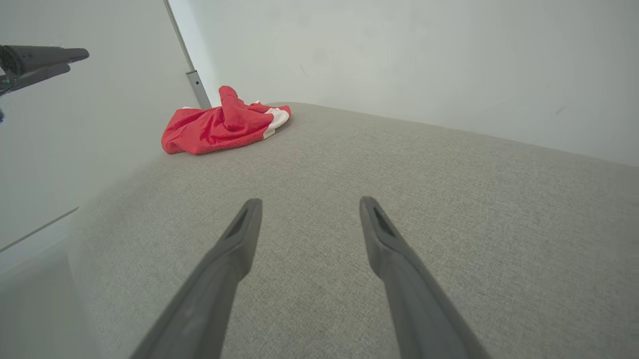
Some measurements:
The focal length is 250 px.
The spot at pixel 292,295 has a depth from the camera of 7.5 inches.
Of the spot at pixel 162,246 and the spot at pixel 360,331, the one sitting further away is the spot at pixel 162,246.
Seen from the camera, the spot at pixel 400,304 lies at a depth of 2.7 inches.
